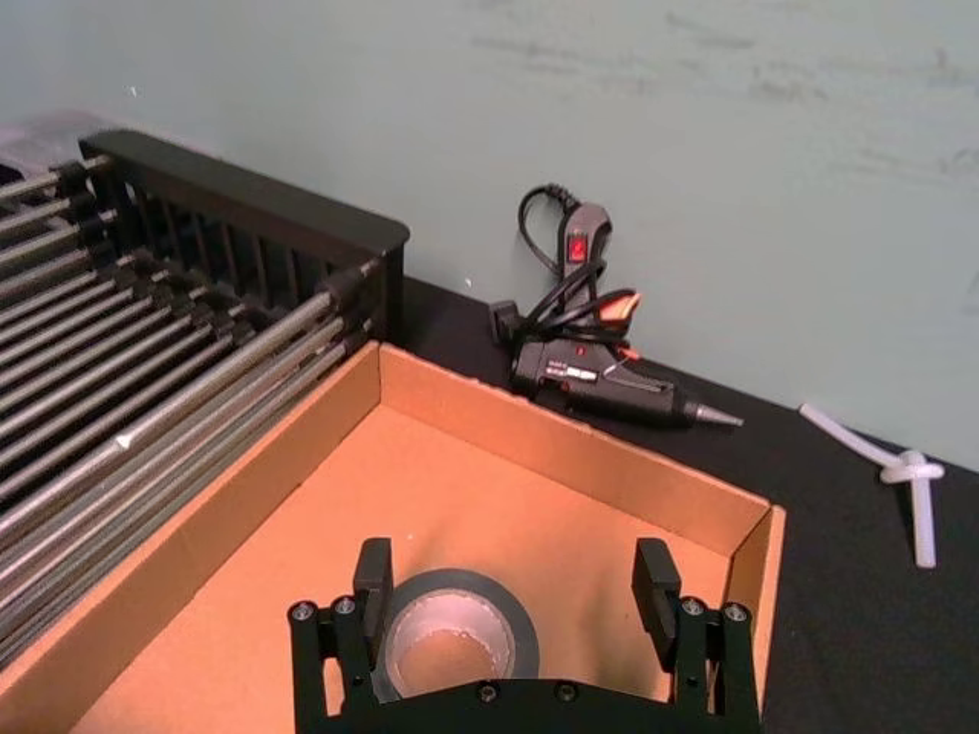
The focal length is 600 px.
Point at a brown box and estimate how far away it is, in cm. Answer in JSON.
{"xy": [403, 450], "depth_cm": 29.7}
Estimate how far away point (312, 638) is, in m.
0.148
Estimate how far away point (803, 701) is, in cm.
22.3
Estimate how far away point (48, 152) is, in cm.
41.5
